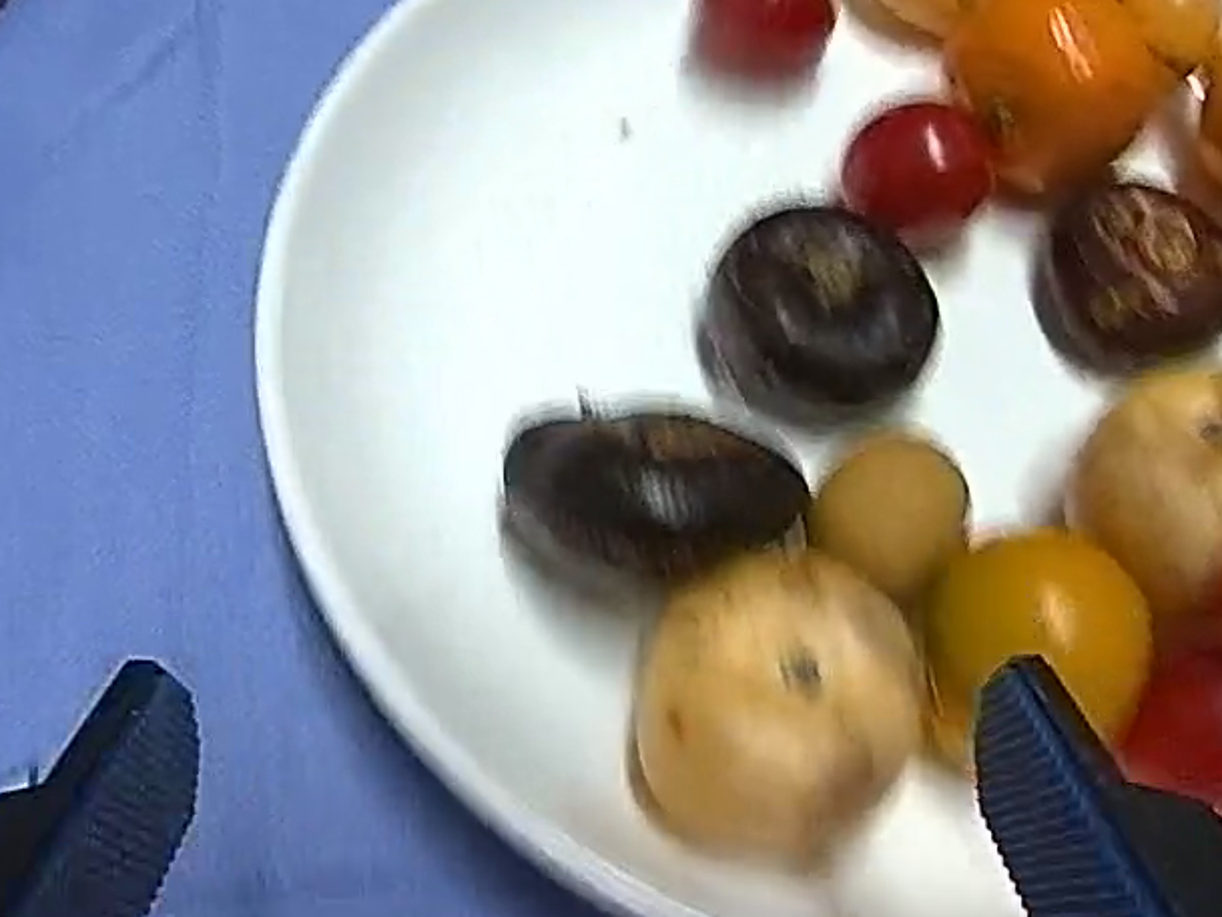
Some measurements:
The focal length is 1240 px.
Q1. Tell me the width of the dark fruit at column 823, row 312 in the real world. (in centimetres) A rough figure will do.
A1. My estimate is 4 cm.

Q2. Tell me the distance from the viewpoint to the dark fruit at column 823, row 312. (in centimetres) A rough figure will do.
A2. 21 cm, roughly.

Q3. How much distance lies between the plate at column 510, row 203 and the red tomato at column 924, row 167, point to point? (in centimetres) A rough figure will do.
A3. 8 cm

Q4. What's the camera depth reading for the red tomato at column 924, row 167? (in centimetres) A rough figure will do.
A4. Its depth is about 23 cm.

